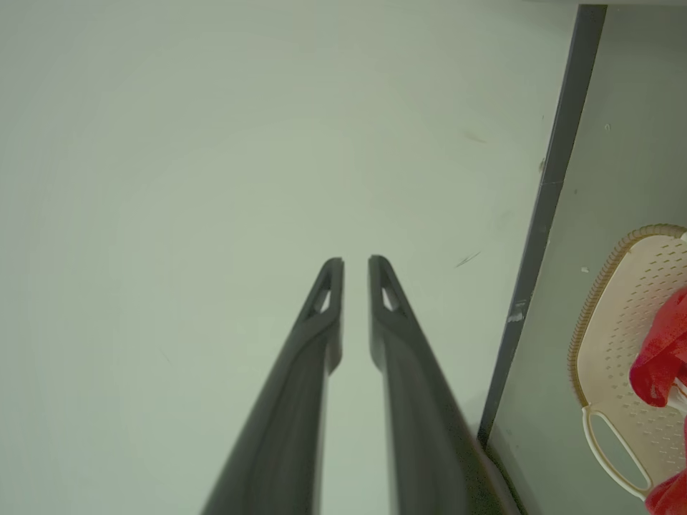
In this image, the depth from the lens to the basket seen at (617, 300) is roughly 44.1 centimeters.
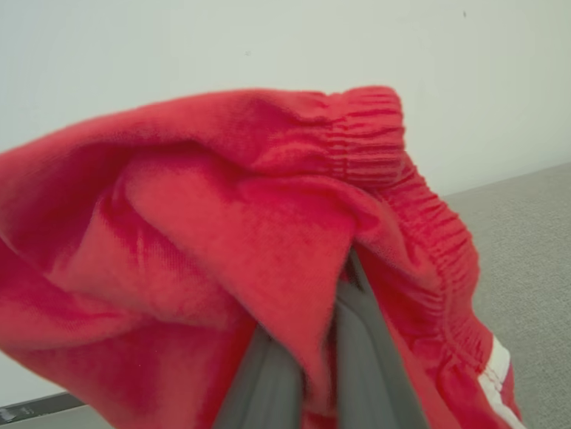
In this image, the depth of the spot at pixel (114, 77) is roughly 54.0 centimeters.
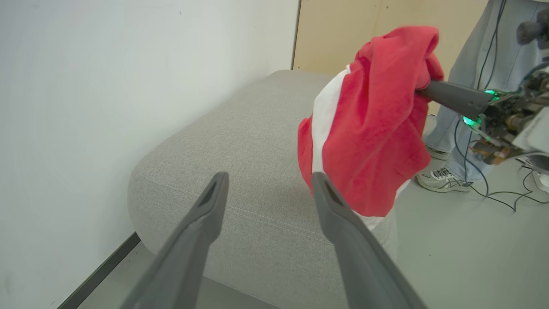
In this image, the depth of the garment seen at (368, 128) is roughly 16.1 centimeters.
